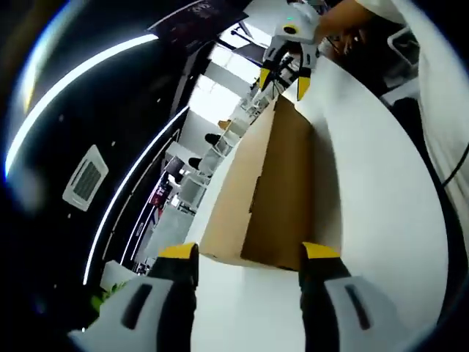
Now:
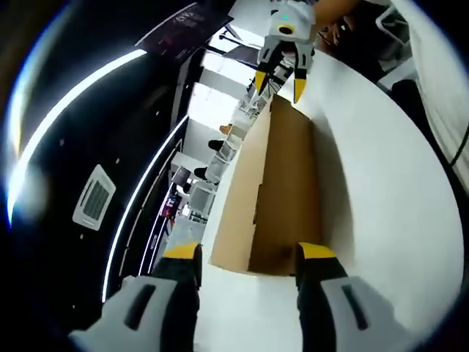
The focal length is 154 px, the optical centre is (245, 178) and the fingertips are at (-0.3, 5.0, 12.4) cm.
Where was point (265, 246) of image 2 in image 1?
[257, 240]
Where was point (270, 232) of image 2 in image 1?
[264, 227]
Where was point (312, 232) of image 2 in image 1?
[304, 229]
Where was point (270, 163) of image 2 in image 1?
[269, 159]
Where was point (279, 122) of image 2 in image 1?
[282, 122]
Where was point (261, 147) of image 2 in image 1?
[261, 143]
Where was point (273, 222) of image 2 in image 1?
[268, 217]
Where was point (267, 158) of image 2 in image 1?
[267, 153]
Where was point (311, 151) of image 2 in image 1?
[309, 154]
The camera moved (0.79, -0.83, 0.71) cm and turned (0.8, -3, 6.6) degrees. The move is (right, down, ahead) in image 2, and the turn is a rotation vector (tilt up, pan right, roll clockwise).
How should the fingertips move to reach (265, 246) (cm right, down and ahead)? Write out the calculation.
Same point in image 1: (257, 240)
Lens distortion: too large to triangulate
Depth by eye ≈ 12.4 cm
Right of the camera ≈ 1.8 cm
Down from the camera ≈ 5.9 cm
From the fingertips = (right, down, depth) − fingertips = (1.8, 5.9, 12.4) − (-0.3, 5.0, 12.4) = (2.1, 0.9, 0.0) cm
Is that point where the fingertips would close? maybe
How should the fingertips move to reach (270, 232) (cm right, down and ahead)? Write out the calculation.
Same point in image 1: (264, 227)
Lens distortion: too large to triangulate
Depth by eye ≈ 13.3 cm
Right of the camera ≈ 2.3 cm
Down from the camera ≈ 4.9 cm
From the fingertips = (right, down, depth) − fingertips = (2.3, 4.9, 13.3) − (-0.3, 5.0, 12.4) = (2.6, -0.1, 0.9) cm
Is that point where the fingertips would close? maybe
